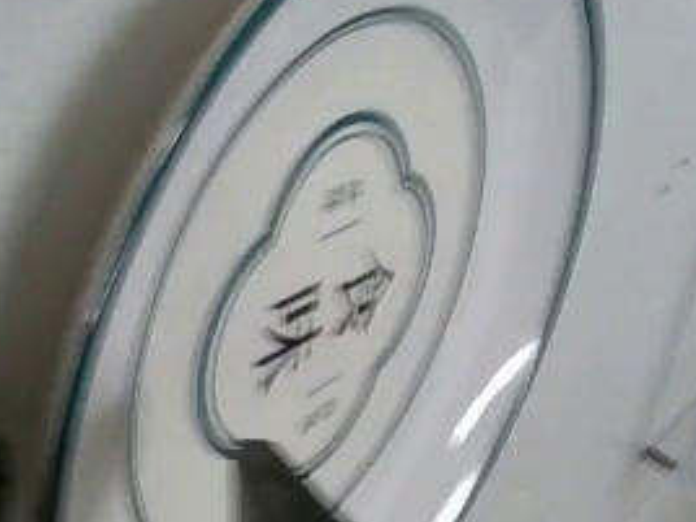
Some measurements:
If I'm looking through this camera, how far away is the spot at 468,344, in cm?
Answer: About 28.0cm
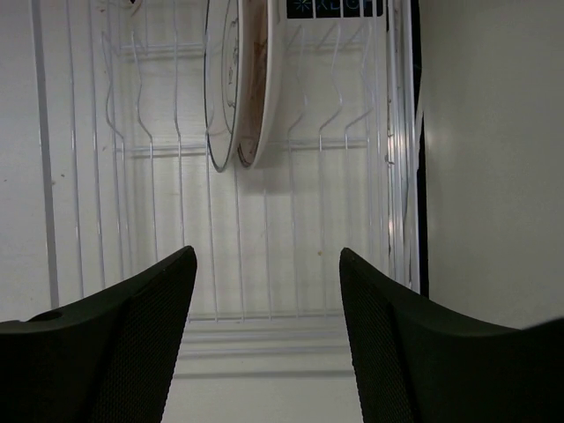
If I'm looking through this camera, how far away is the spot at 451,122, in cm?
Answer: About 34.5cm
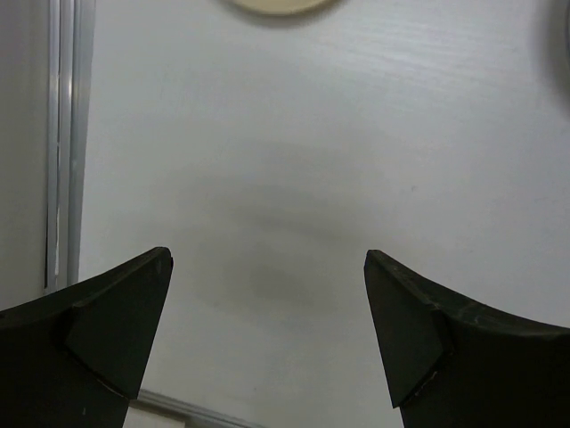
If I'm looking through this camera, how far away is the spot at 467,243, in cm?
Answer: About 29.9cm
